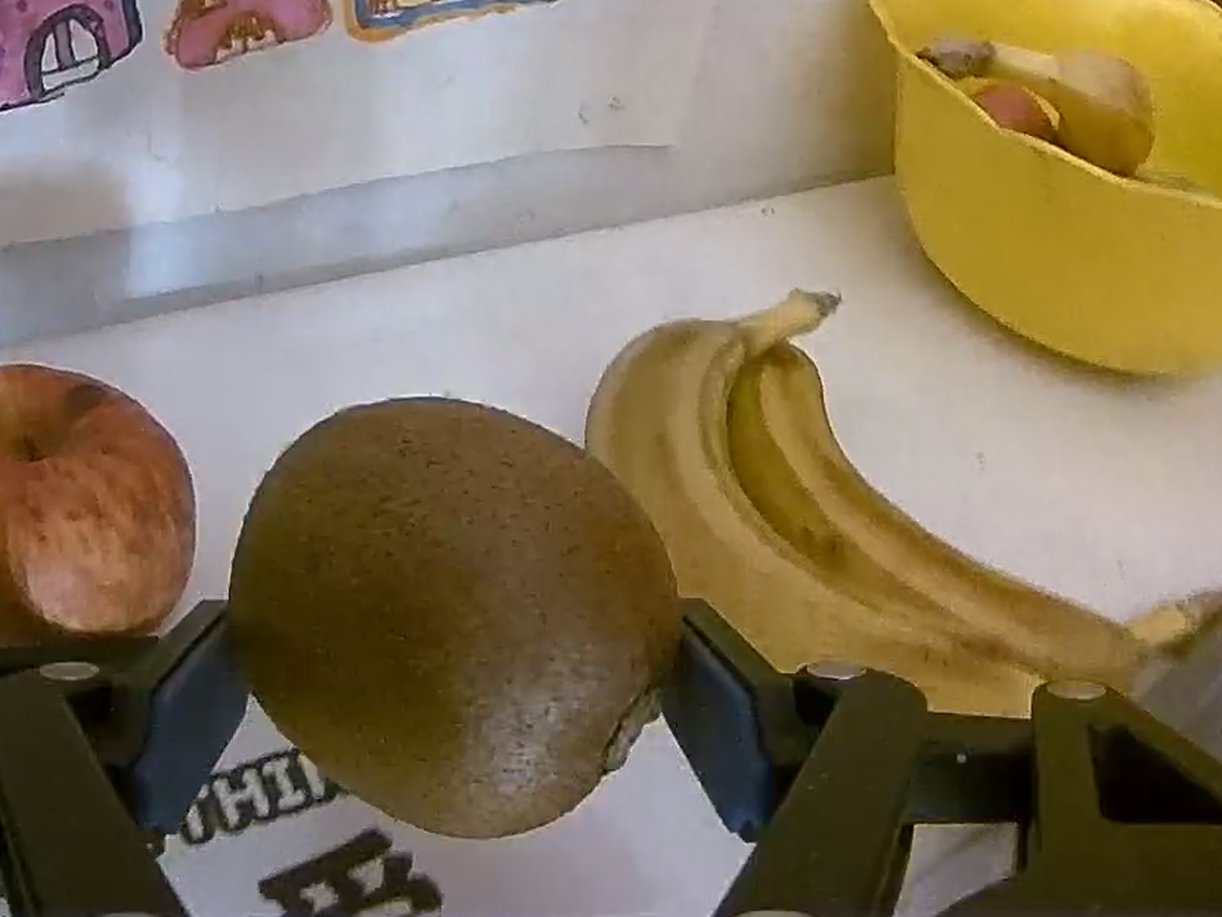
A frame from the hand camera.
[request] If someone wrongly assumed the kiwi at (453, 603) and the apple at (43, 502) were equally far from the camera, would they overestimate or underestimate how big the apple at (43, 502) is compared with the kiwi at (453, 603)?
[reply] underestimate
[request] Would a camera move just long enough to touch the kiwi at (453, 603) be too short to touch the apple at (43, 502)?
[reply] yes
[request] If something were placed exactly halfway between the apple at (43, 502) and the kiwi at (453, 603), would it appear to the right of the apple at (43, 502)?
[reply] yes
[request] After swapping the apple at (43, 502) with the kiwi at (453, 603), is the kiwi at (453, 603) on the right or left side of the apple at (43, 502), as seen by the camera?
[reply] left
